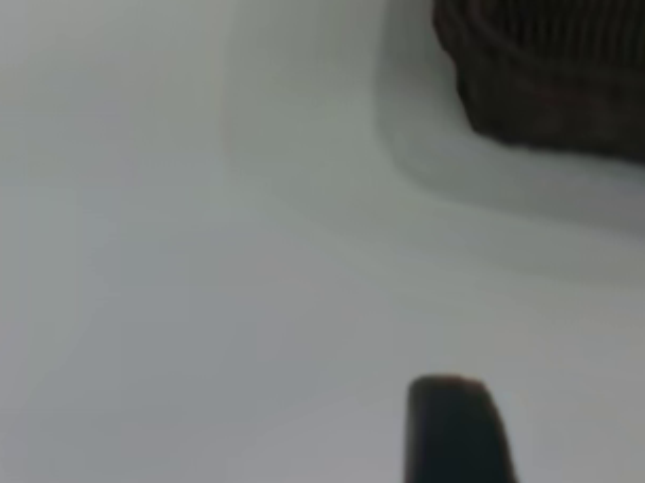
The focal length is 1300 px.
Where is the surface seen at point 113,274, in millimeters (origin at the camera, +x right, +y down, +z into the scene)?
(-84, 13, 521)

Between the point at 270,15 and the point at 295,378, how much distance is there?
0.527 feet

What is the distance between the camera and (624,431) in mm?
520

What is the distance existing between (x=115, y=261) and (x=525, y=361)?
0.17 metres

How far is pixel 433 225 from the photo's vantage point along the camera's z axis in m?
0.54

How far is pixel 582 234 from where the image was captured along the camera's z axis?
0.54 meters

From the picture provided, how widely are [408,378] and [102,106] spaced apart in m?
0.17

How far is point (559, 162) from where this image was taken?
0.55 metres

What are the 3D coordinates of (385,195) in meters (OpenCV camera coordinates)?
(0.026, -0.019, 0.541)

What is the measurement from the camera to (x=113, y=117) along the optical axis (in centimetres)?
54.1

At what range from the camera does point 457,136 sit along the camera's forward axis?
0.55 meters

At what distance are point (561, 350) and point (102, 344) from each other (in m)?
0.18

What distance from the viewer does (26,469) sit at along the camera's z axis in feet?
1.62

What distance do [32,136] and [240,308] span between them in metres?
0.11

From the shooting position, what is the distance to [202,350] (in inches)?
20.24

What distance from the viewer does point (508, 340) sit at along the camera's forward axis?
52.7 centimetres

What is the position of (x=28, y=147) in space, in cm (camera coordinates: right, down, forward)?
(-12.2, -3.9, 53.4)

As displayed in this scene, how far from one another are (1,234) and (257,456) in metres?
0.14
